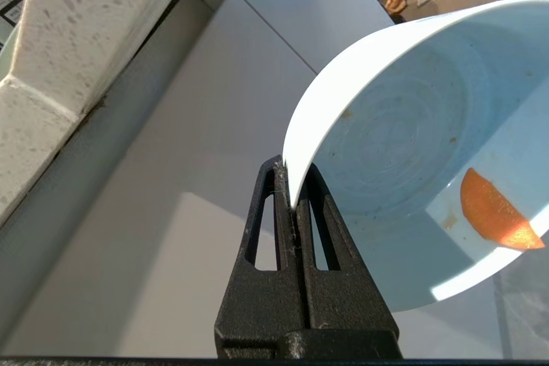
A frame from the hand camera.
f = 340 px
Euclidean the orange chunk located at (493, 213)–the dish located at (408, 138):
5.3 cm
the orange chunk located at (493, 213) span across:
2.0 cm
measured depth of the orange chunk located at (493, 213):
16.0 cm
